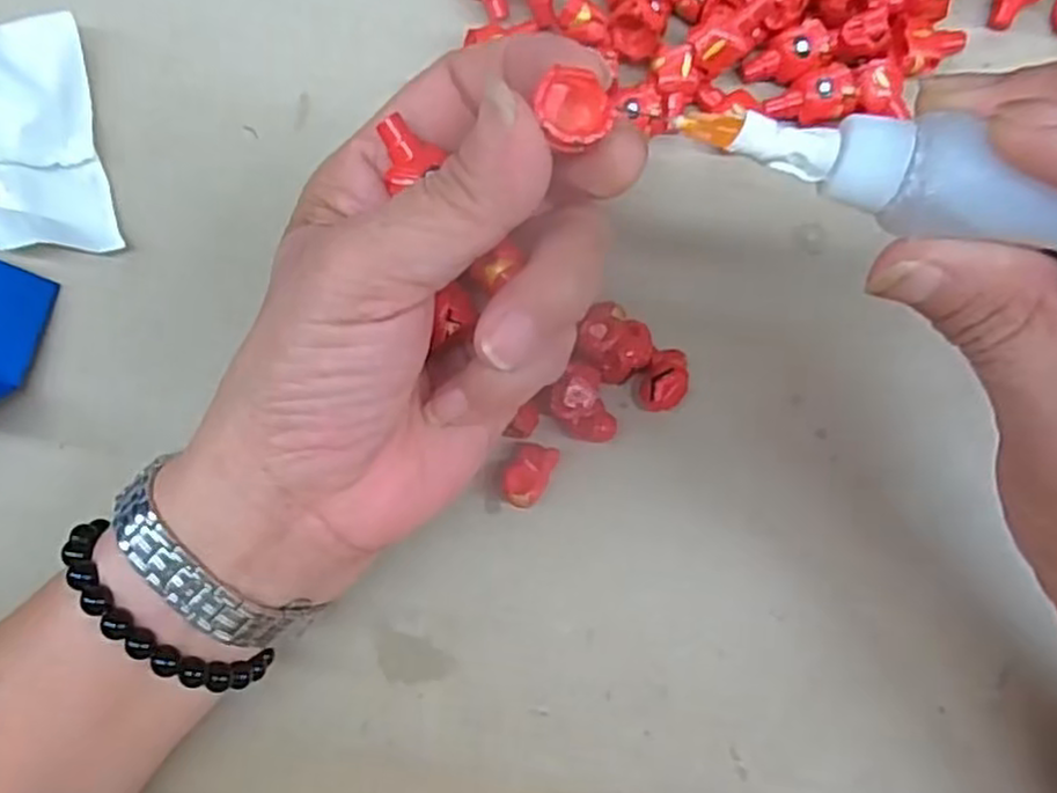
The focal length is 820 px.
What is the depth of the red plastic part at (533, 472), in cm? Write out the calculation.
Edge pixels: (540, 445), (513, 507)
True size: about 2.2 cm
Size in pixels = sqrt((540 - 513)^2 + (507 - 445)^2) = 68 px
Depth = focal length * true size / size in pixels = 820 * 2.2 / 68 = 26.5 cm
